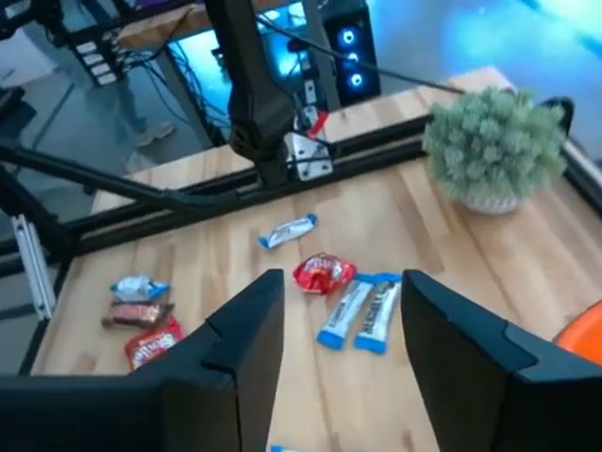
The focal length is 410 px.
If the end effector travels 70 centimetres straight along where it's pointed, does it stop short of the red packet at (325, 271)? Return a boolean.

false

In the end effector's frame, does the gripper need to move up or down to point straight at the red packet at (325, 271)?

down

